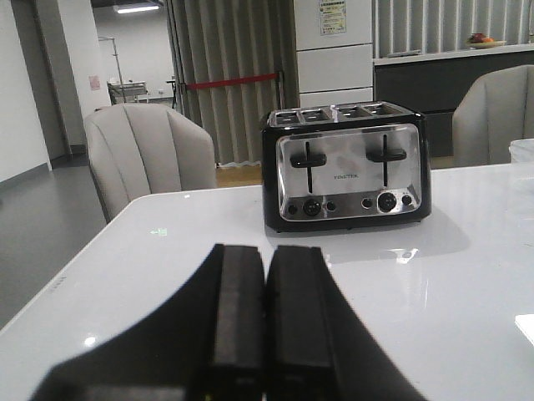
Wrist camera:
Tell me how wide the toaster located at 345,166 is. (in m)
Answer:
0.249 m
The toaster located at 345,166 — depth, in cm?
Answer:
61.8 cm
